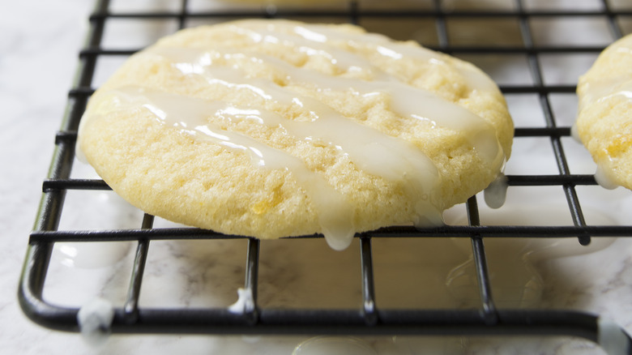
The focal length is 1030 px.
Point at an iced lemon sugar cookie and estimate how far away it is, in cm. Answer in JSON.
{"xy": [295, 130], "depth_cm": 16.5}
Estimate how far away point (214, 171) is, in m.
0.16
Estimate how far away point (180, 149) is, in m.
0.16
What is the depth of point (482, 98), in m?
0.18
